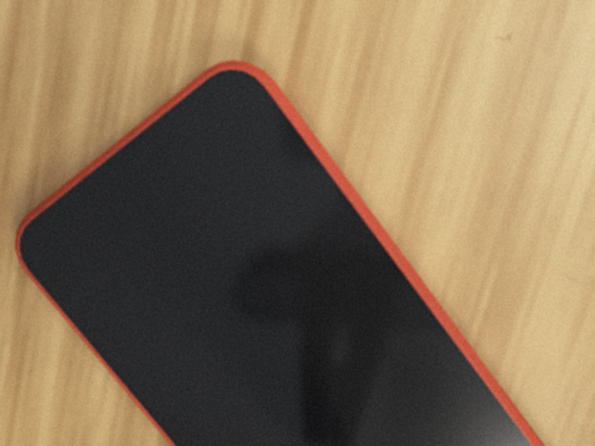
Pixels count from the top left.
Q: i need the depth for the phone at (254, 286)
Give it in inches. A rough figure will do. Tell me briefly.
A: Seen from the camera, the phone at (254, 286) lies at a depth of 5 inches.
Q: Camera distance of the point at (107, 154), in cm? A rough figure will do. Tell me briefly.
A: Relative to the camera, the point at (107, 154) sits at a depth of 13 centimeters.
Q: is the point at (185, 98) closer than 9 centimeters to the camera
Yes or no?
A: no
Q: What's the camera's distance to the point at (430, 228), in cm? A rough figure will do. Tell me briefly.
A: Relative to the camera, the point at (430, 228) sits at a depth of 13 centimeters.
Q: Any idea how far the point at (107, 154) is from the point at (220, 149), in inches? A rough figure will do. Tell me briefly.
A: The Euclidean distance from the point at (107, 154) to the point at (220, 149) measures 1 inch.
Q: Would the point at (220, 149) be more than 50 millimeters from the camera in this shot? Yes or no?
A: yes
